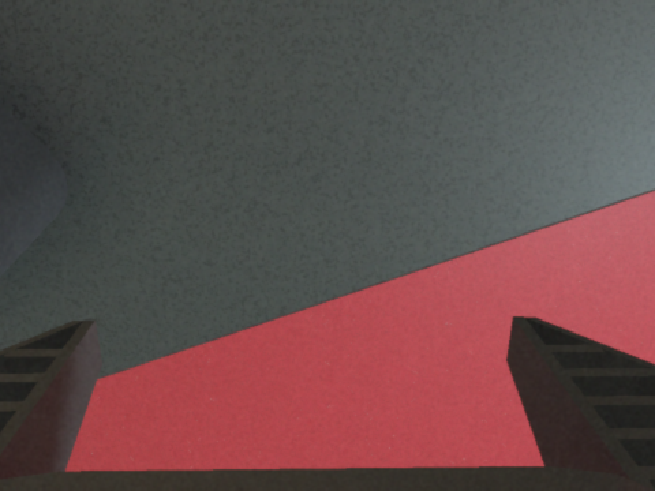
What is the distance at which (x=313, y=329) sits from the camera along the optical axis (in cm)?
112.2

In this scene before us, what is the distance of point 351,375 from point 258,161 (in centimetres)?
96.8

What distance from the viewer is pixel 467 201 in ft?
0.77

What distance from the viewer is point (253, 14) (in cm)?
20.8

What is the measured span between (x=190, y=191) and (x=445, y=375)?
3.250 feet

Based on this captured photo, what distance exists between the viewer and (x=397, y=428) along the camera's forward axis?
3.966 ft

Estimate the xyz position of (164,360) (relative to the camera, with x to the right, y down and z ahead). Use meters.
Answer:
(-0.276, 0.195, 1.147)

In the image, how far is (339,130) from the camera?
224mm

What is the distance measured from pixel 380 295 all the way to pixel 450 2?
903 millimetres

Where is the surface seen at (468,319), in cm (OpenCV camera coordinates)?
(23.0, 12.1, 111.5)

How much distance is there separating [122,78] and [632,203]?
968 millimetres

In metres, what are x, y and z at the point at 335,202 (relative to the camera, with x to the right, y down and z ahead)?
(0.003, -0.015, 0.234)

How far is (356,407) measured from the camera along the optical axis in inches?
46.80

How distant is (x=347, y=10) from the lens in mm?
208

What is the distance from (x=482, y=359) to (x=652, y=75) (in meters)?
0.97

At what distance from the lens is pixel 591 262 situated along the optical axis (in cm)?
107.2

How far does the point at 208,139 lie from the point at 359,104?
51 mm

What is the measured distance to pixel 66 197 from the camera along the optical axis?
0.762ft
